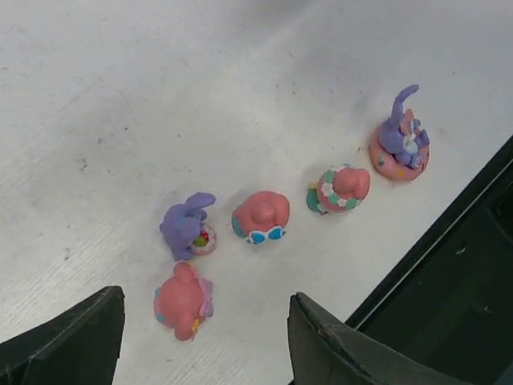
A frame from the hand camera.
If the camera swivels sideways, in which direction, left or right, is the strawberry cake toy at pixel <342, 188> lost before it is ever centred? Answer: Left.
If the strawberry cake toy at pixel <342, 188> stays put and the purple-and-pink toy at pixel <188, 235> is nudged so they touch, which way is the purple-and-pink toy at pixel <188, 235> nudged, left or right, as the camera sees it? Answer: Right.
